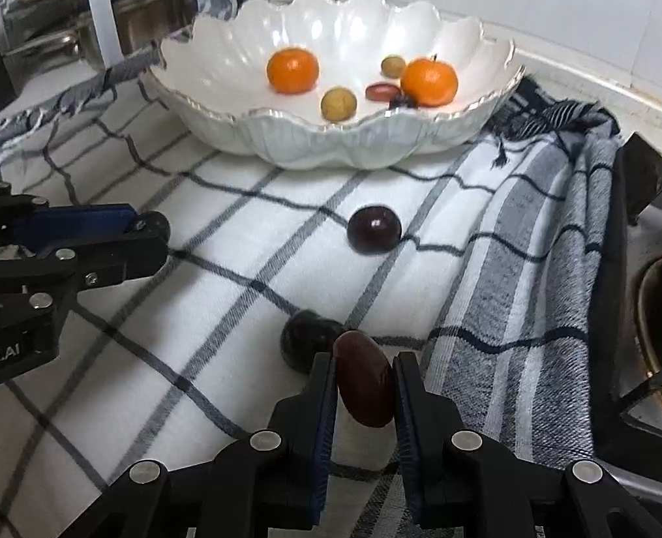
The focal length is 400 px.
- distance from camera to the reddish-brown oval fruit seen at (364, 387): 10.9 cm
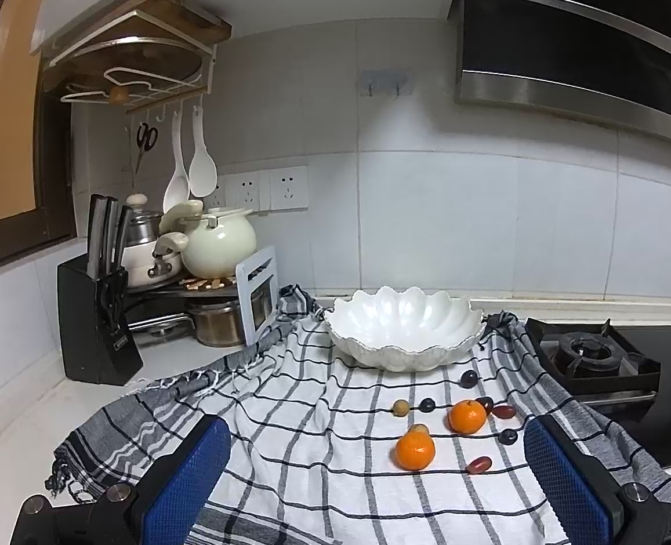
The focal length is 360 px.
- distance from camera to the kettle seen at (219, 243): 64.5 cm
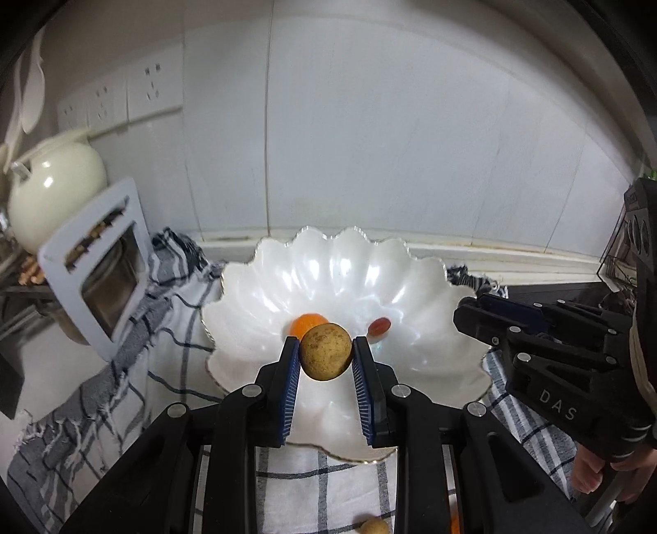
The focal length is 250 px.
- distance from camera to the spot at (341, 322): 29.3 cm
